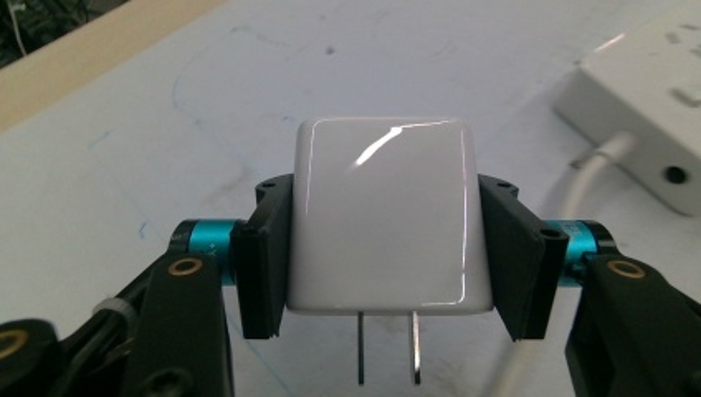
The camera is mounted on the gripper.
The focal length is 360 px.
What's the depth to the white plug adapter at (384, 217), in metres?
0.093 metres.
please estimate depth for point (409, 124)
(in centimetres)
10.1 centimetres.
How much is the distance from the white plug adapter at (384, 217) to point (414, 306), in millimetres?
23 millimetres.
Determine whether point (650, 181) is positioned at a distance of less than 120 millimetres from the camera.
No.
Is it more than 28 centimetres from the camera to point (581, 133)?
No.
